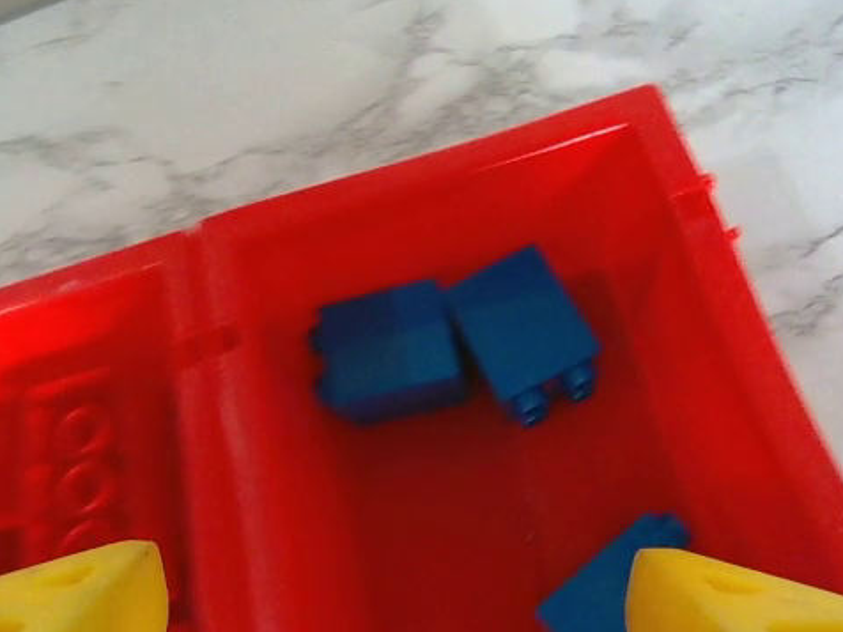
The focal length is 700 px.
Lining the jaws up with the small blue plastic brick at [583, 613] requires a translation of 4.5 centimetres to the right and 6.5 centimetres down.
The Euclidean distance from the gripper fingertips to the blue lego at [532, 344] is 11.2 centimetres.
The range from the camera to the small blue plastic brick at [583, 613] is 16.9 centimetres.
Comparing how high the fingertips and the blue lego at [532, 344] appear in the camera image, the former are lower.
